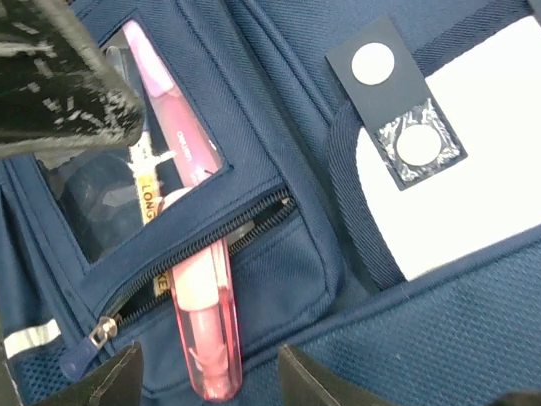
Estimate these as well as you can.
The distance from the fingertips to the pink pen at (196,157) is 82 millimeters.
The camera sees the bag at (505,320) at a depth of 140 millimeters.
